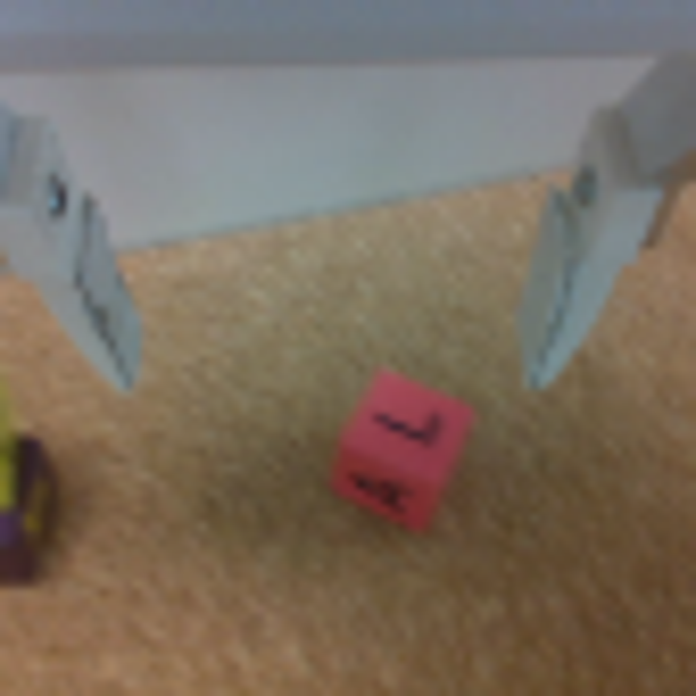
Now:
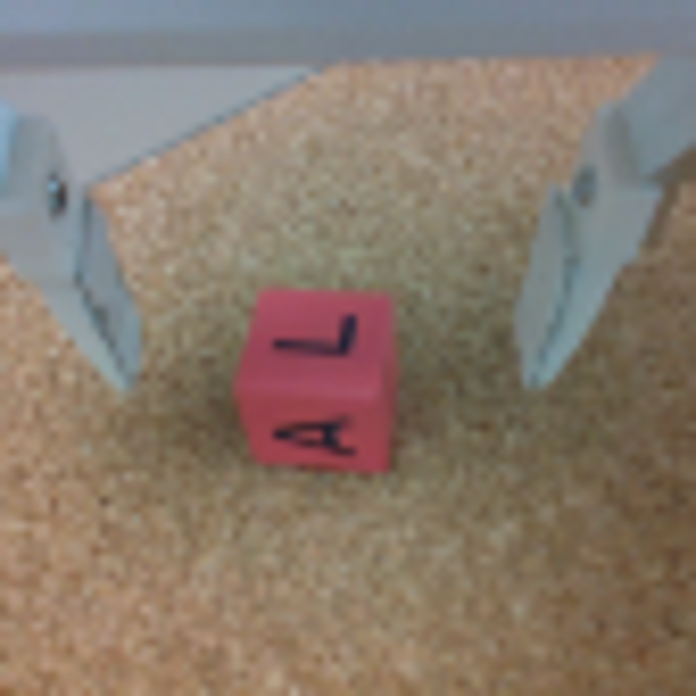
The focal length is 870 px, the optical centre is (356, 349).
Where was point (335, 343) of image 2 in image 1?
[419, 431]
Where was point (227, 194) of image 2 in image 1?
[369, 268]
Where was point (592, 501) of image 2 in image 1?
[567, 608]
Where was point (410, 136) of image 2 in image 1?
[525, 267]
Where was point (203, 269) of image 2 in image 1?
[333, 324]
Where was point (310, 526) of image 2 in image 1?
[357, 553]
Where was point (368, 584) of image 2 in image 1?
[386, 611]
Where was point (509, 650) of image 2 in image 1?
out of view
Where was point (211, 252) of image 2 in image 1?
[343, 312]
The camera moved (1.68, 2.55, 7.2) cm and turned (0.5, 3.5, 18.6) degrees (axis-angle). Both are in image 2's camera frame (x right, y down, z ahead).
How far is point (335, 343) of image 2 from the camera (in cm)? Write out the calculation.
In image 1: (419, 431)
Lens distortion: small
With the camera's turn undone = (419, 431) rotated by (-0.5, -3.5, -18.6) degrees = (391, 422)
Disparity in y = 422 - 343 = 79 px
Pixels from centre = 422 - 349 = 73 px
Depth = (focal length · move down - pixels from centre · move ahead) / disparity = (870 · 2.55 - 73 · 7.2) / 79 = (2218.5 - 525.6) / 79 = 1692.9 / 79 = 21.4 cm
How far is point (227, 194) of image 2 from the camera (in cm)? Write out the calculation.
In image 1: (369, 268)
Lens distortion: small
With the camera's turn undone = (369, 268) rotated by (-0.5, -3.5, -18.6) degrees = (291, 284)
Disparity in y = 284 - 194 = 90 px
Pixels from centre = 284 - 349 = -65 px
Depth = (focal length · move down - pixels from centre · move ahead) / disparity = (870 · 2.55 - (-65) · 7.2) / 90 = (2218.5 - (-468)) / 90 = 2686.5 / 90 = 29.9 cm
